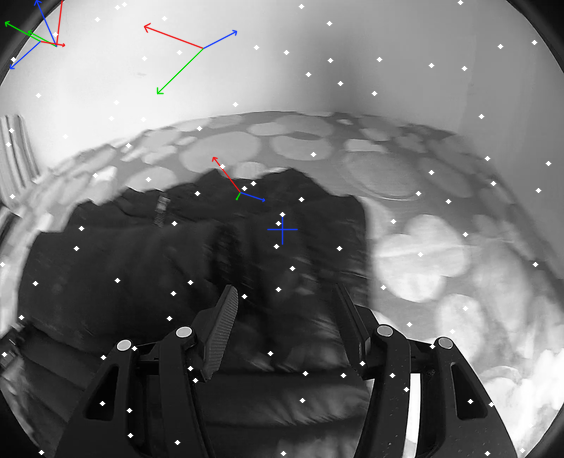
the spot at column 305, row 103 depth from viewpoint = 54 centimeters
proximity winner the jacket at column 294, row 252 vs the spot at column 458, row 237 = the jacket at column 294, row 252
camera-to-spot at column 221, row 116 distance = 53 centimeters
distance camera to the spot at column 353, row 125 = 48 centimeters
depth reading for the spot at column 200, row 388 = 12 centimeters
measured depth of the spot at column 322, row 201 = 24 centimeters
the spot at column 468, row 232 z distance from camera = 25 centimeters
